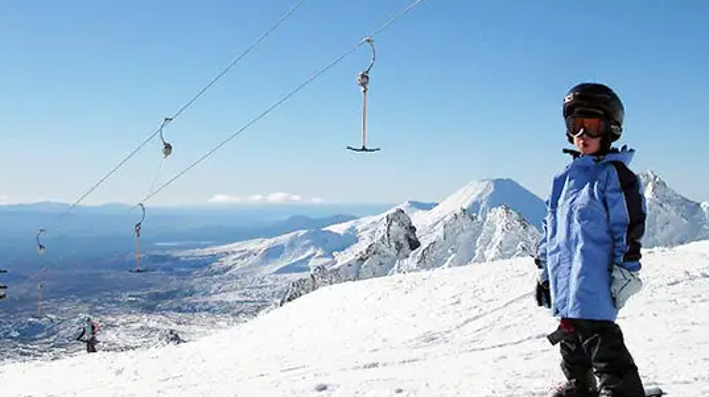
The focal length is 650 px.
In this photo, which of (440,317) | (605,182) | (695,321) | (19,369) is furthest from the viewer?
(19,369)

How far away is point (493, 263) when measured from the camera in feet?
45.3

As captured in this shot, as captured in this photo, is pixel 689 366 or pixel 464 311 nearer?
pixel 689 366

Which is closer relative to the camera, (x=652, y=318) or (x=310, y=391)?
(x=310, y=391)

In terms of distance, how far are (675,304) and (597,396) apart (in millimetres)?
5237

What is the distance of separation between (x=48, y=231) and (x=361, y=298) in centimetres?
2065

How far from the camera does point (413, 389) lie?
6205mm

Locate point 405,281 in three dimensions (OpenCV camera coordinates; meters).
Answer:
(1.08, 1.74, 13.45)

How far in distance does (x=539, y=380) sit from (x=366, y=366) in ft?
8.19

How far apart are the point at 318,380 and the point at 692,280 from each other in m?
6.00

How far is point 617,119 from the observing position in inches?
162

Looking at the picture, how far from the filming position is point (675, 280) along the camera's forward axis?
9693mm

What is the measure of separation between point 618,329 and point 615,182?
919mm

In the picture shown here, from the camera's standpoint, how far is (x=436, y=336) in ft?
30.6

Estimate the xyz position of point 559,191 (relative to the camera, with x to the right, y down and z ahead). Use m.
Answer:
(1.38, -0.04, 4.31)

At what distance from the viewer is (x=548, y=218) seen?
439cm

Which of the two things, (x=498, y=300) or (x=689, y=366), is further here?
(x=498, y=300)

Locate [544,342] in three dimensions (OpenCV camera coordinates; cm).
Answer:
(234, 177, 785)

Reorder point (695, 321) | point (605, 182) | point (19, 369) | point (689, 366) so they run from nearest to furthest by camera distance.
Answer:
point (605, 182) → point (689, 366) → point (695, 321) → point (19, 369)

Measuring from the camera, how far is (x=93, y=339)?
36170 mm

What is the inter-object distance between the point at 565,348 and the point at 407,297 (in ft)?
25.6

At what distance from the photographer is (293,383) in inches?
287

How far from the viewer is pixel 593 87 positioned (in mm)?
4125
